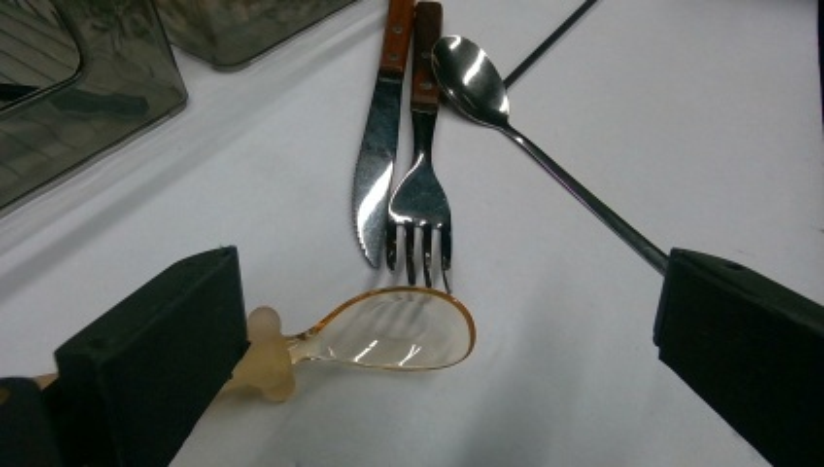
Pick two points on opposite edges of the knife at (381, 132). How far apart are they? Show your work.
Physical size ~ 1.3 cm
Edges: (366, 130), (397, 134)
Size in the image = sqrt((397 - 366)**2 + (134 - 130)**2) = 31 px
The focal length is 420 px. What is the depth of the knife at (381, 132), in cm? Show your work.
Distance from the camera = focal length * physical size / size in the image = 420 * 1.3 / 31 = 17.6 cm
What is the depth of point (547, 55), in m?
0.245
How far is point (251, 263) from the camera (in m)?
0.143
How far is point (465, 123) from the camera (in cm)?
19.8
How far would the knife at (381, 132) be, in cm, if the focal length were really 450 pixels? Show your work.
Distance from the camera = focal length * physical size / size in the image = 450 * 1.3 / 31 = 18.9 cm
